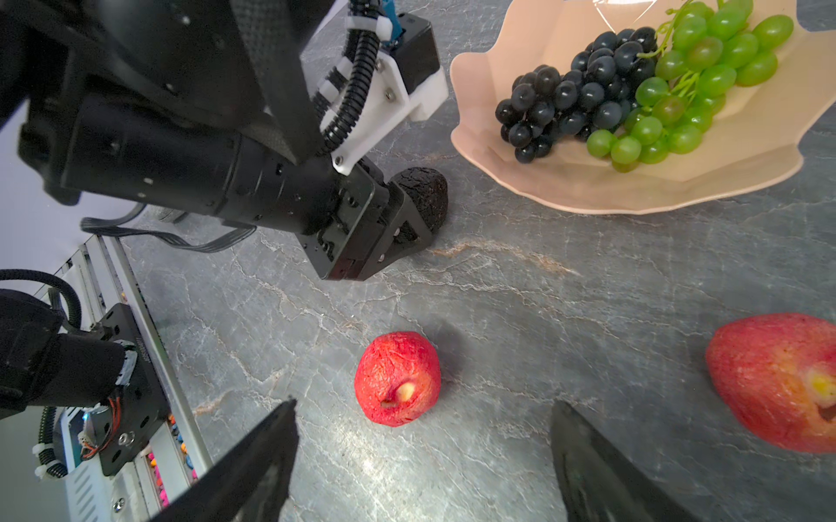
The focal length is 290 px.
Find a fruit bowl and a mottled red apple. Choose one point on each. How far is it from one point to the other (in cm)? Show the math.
Fruit bowl: pixel (747, 156), depth ~ 17.9 cm
Mottled red apple: pixel (399, 370), depth ~ 18.2 cm
Offset in the image plane ~ 24.7 cm
Depth offset = 18.2 - 17.9 = 0.3 cm
Total distance = sqrt(offset in the image plane**2 + depth offset**2) = sqrt(24.7**2 + 0.3**2) = 24.7 cm
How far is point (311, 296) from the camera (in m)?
0.299
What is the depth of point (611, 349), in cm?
19.7
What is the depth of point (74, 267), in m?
0.483
